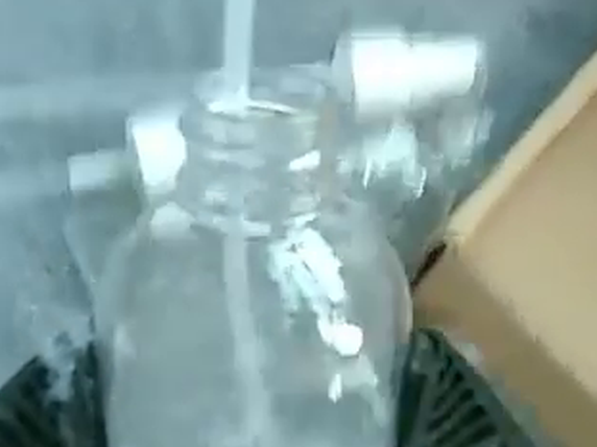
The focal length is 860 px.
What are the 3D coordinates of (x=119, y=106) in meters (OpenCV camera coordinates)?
(-0.051, -0.033, 0.245)

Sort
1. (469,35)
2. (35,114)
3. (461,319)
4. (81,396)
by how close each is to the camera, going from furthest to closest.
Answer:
1. (469,35)
2. (35,114)
3. (461,319)
4. (81,396)

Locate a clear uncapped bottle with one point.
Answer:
[242,277]

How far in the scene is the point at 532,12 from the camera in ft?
0.898

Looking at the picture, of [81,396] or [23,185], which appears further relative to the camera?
[23,185]

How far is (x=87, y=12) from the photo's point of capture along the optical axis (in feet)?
0.833

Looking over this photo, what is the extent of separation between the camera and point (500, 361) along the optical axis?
0.218 meters

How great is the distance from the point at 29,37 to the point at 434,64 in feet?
0.384

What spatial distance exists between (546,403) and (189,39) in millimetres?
142

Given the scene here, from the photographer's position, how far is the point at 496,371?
224 millimetres

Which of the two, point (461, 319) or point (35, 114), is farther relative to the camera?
point (35, 114)

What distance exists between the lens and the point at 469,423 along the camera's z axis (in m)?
0.106

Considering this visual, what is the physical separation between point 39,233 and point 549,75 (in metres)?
0.158

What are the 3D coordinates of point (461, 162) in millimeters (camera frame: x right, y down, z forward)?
(47, -18, 250)

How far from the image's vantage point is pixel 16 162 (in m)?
0.235

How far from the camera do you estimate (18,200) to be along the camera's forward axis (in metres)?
0.231

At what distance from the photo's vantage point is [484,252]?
0.242 m

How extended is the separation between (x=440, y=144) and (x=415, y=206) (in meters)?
0.023
